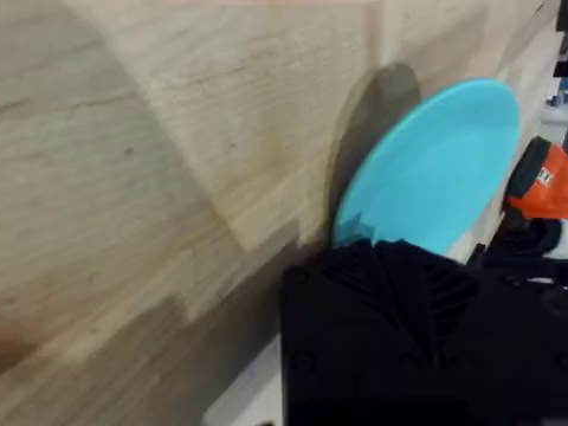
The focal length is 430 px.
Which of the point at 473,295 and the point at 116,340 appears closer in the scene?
the point at 116,340

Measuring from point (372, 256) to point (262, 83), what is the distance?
0.083 meters

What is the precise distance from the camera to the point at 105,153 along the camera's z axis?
0.290ft

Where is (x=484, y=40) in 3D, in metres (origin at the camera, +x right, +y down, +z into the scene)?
(0.147, -0.126, 0.321)

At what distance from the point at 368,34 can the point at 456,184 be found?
8.4 centimetres

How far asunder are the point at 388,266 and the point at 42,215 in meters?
0.125

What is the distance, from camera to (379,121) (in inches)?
7.94

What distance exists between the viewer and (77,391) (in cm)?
9.9

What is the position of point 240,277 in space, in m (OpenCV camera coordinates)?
(-0.014, 0.021, 0.141)

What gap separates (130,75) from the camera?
8.9 cm

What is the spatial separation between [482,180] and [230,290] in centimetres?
14.3

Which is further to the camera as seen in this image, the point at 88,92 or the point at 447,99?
the point at 447,99

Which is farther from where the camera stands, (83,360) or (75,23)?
(83,360)

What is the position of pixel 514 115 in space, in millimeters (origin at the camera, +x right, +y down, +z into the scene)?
(105, -45, 200)

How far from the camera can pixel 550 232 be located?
1.363m

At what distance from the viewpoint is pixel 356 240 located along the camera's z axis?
0.191 meters

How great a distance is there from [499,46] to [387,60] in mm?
237

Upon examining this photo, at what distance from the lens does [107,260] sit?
3.77 inches

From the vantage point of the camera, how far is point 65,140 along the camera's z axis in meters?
0.081

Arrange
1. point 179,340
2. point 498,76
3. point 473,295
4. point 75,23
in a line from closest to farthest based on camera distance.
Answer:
1. point 75,23
2. point 179,340
3. point 473,295
4. point 498,76

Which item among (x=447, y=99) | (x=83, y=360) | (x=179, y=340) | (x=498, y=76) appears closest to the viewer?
(x=83, y=360)

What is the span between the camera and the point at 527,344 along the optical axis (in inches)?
4.94

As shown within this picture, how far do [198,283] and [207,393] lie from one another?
45mm
